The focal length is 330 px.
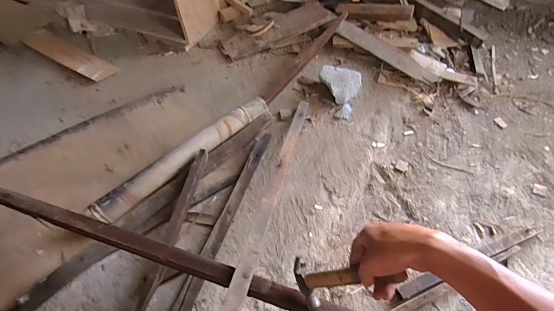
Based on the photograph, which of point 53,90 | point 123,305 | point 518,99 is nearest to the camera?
point 123,305

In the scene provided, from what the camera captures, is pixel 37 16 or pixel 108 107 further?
pixel 37 16

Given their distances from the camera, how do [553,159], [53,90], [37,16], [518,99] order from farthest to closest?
1. [37,16]
2. [53,90]
3. [518,99]
4. [553,159]

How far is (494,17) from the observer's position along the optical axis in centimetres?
136.3

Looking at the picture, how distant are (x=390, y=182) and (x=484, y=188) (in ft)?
0.908

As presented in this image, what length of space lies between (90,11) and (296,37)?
81.2 cm

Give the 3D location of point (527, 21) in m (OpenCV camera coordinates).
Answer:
(1.055, -0.565, 1.322)

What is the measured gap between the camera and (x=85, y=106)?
114.3 centimetres

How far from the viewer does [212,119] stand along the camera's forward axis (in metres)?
1.100

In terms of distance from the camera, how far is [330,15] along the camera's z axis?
4.183 ft

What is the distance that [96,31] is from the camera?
4.528ft

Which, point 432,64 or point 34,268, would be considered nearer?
point 34,268

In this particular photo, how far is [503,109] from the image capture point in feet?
3.543

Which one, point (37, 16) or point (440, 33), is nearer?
point (440, 33)

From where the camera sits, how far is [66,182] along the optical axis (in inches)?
36.84

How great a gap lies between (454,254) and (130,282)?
2.350ft

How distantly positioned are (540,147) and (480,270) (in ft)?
3.125

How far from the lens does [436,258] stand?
320 millimetres

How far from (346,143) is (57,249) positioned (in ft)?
2.609

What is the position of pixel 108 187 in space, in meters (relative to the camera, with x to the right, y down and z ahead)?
(-0.447, 0.089, 0.934)

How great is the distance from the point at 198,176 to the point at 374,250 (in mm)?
604

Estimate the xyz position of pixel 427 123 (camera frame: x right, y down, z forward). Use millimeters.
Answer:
(504, -106, 1057)

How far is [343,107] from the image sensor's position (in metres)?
1.069
